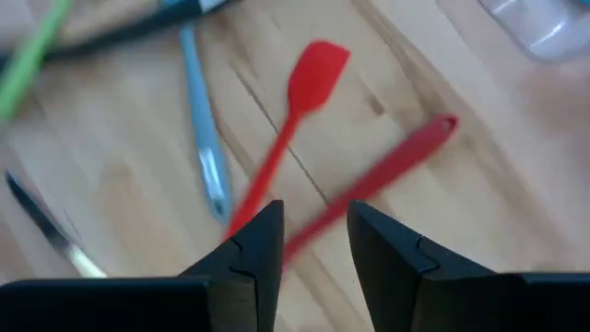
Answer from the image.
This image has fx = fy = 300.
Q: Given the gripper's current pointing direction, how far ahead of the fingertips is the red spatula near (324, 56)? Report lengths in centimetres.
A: 18.1 centimetres
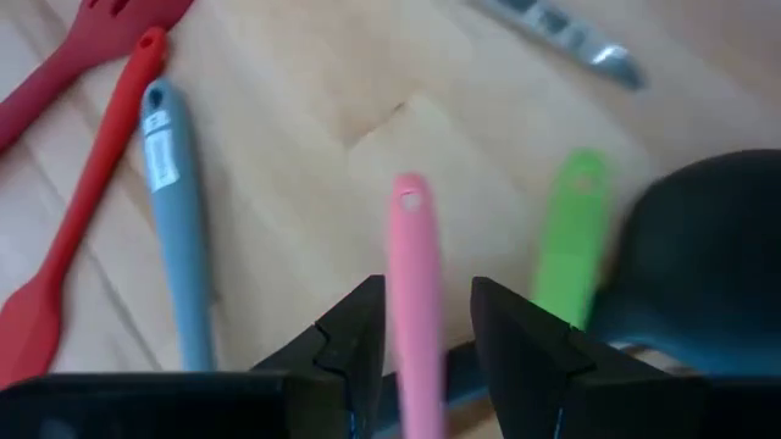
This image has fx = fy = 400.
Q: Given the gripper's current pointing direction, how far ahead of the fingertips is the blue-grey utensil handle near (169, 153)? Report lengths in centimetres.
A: 8.3 centimetres
